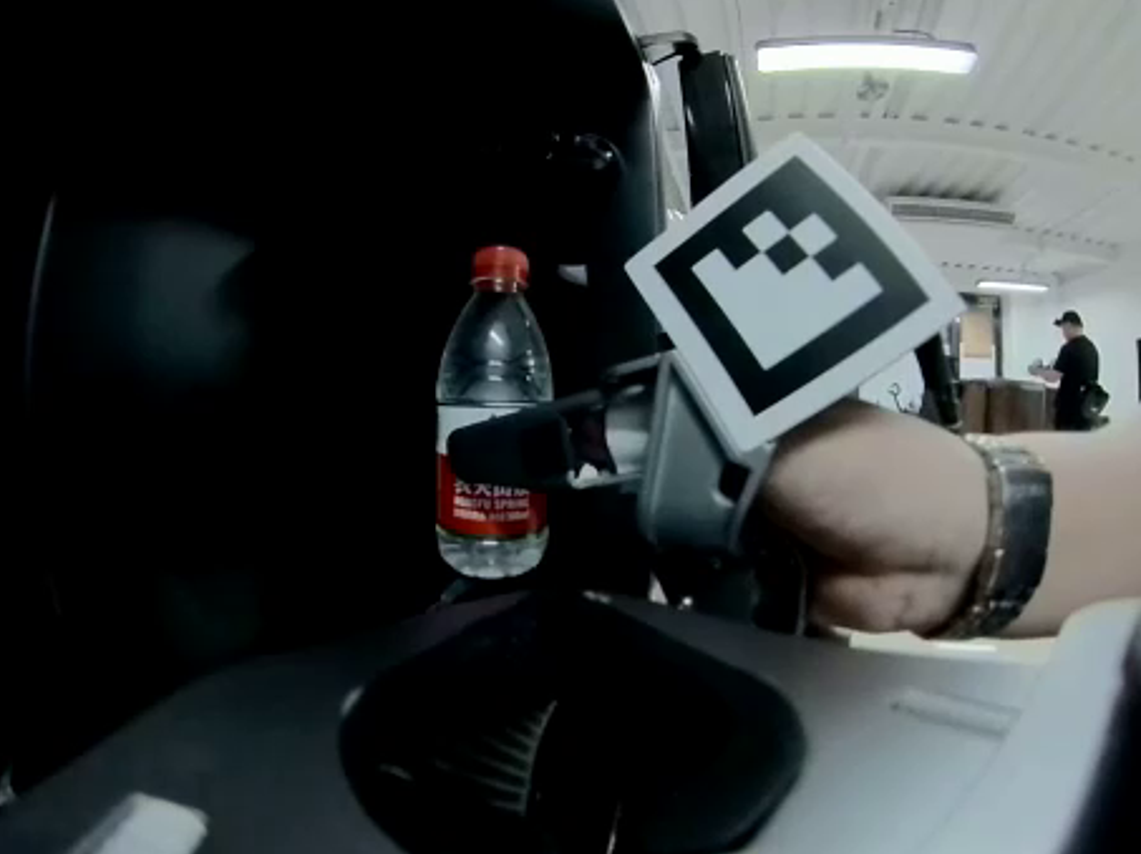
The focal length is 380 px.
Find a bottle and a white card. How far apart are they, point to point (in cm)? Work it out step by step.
Bottle: at (494, 361), depth ≈ 19.7 cm
White card: at (792, 285), depth ≈ 9.9 cm
Difference in the image plane ≈ 10.1 cm
Depth difference = 19.7 - 9.9 = 9.8 cm
Total distance = √(difference in the image plane² + depth difference²) = √(10.1² + 9.8²) = 14.1 cm
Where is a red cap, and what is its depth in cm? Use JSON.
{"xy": [494, 263], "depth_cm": 20.3}
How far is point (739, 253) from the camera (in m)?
0.11
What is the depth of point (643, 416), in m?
0.13
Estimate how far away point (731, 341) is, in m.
0.11
